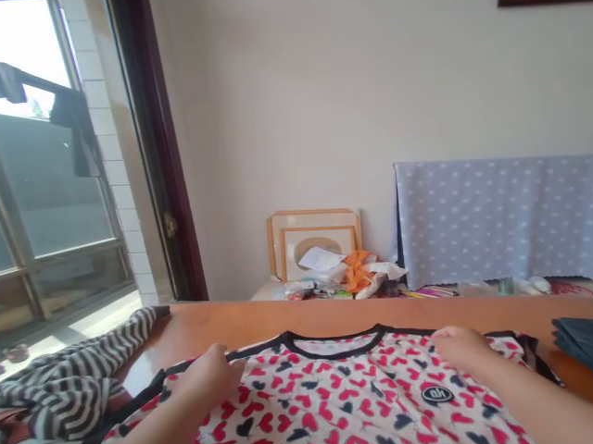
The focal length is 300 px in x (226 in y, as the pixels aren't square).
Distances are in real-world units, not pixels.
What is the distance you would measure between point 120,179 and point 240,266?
3.030 ft

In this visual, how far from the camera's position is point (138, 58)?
1183 millimetres

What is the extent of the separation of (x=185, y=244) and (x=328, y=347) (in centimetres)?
105.2

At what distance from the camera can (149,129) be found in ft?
4.09

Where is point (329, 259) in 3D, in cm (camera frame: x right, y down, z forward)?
(16.8, 24.9, 144.2)

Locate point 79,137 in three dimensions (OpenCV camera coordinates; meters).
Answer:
(-1.474, -0.772, 2.275)

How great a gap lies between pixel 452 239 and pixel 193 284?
4.094 ft

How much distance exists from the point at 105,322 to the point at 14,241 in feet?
3.54

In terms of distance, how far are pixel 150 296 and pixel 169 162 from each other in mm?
899

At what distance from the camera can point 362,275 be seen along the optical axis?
4.163 feet

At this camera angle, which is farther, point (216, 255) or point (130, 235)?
point (216, 255)

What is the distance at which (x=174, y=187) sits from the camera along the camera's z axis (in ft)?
4.46

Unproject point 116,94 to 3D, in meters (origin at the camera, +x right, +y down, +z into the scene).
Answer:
(-0.657, -0.629, 1.210)

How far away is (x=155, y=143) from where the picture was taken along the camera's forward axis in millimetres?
1265

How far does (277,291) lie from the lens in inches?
57.41

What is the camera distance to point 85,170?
7.544 feet

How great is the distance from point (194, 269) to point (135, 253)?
0.975ft

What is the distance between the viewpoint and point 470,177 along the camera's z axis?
1186 mm

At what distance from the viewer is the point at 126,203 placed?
1432 millimetres
